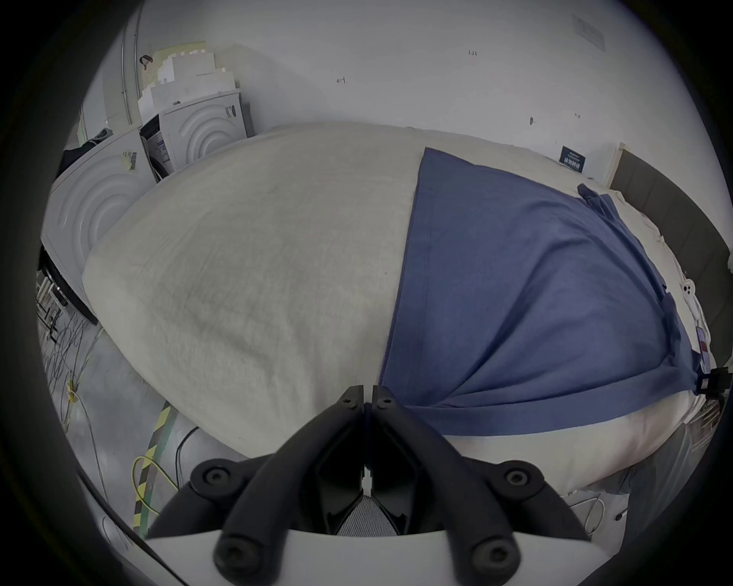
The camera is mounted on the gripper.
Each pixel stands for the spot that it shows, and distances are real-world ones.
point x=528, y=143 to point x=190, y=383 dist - 141.5 cm
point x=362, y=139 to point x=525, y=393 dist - 66.4 cm
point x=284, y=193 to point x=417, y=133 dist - 61.3 cm
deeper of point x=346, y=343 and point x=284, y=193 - point x=284, y=193
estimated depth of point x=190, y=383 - 12.2 cm
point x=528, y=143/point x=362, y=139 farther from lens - point x=528, y=143
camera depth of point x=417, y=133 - 61.6 cm
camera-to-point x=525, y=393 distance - 11.6 cm
